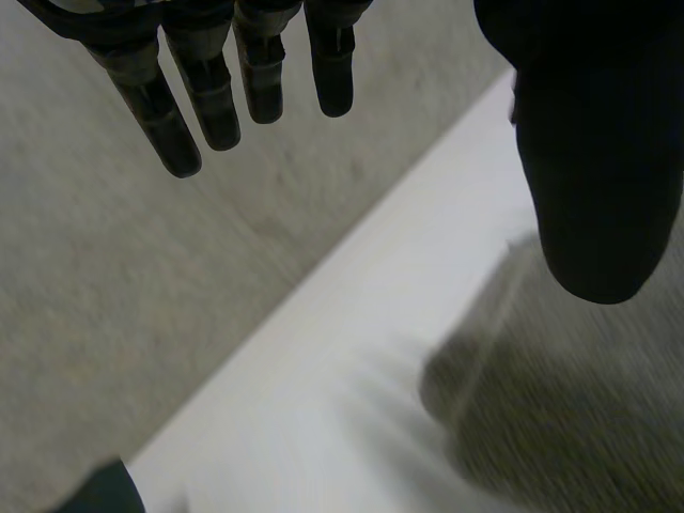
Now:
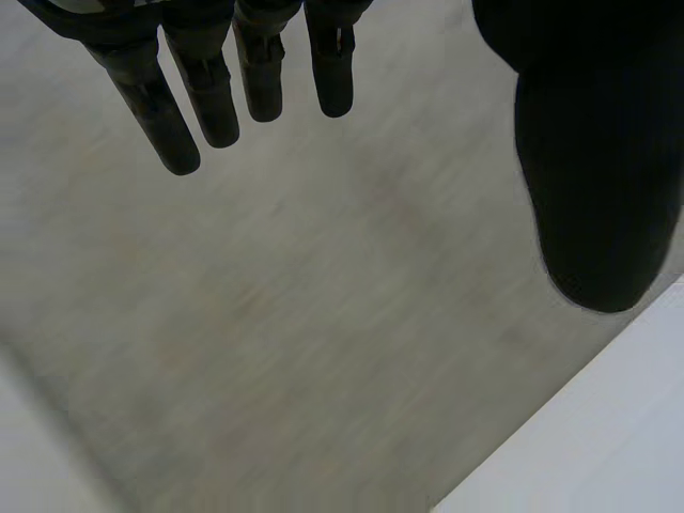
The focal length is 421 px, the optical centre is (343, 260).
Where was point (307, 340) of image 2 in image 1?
[22, 258]
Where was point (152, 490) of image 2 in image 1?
out of view
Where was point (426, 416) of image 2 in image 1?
[175, 321]
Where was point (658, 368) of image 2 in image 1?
[365, 254]
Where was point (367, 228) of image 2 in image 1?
[84, 128]
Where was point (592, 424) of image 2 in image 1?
[311, 308]
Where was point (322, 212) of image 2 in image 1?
[20, 107]
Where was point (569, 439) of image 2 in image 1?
[293, 324]
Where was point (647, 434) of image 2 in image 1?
[338, 309]
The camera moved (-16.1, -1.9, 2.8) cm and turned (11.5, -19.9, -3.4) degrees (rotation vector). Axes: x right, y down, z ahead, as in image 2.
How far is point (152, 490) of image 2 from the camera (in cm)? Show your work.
Match in image 1: out of view, so can't triangulate
Depth: about 58.7 cm
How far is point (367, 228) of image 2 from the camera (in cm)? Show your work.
Match in image 1: (84, 128)
Lens distortion: small
Without the rotation = (84, 128) rotated by (-11.5, 19.9, 3.4) degrees = (266, 219)
Disparity in x = 266 - 367 = -101 px
Pixels from centre = 266 - 343 = -77 px
Depth = (focal length * move right - pixels from centre * move ahead) / disparity = (421 * (-16.1) - (-77) * 2.8) / (-101) = (-6778.1 - (-215.6)) / (-101) = -6562.5 / (-101) = 65.0 cm
